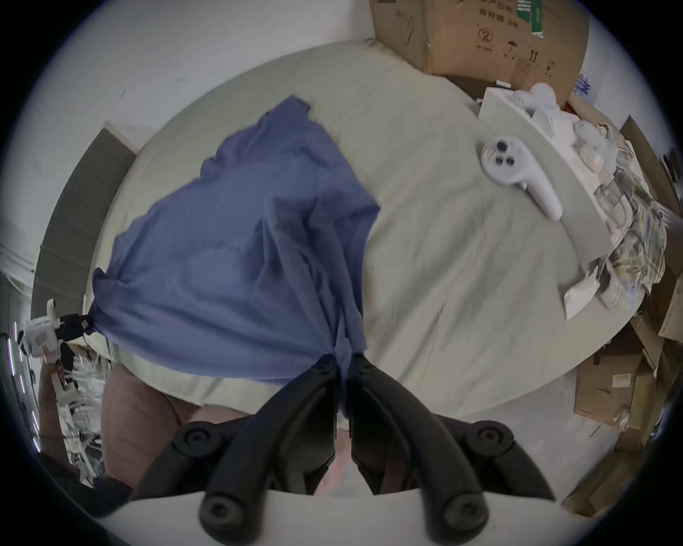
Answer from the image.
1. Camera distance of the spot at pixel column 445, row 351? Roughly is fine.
15 cm
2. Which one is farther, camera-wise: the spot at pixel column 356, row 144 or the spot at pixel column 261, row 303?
The spot at pixel column 356, row 144
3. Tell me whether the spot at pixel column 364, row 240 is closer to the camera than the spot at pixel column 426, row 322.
No
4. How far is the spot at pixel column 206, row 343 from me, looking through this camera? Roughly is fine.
19 cm
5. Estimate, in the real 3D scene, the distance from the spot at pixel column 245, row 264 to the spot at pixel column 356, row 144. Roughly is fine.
20 cm
